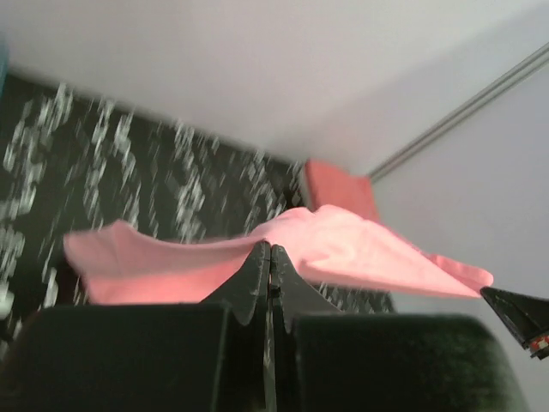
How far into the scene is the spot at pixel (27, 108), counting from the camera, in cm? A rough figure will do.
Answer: Roughly 55 cm.
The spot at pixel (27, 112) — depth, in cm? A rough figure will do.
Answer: Roughly 55 cm.
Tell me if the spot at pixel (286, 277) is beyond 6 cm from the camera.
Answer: Yes.
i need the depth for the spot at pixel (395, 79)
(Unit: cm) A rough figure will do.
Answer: Roughly 77 cm.
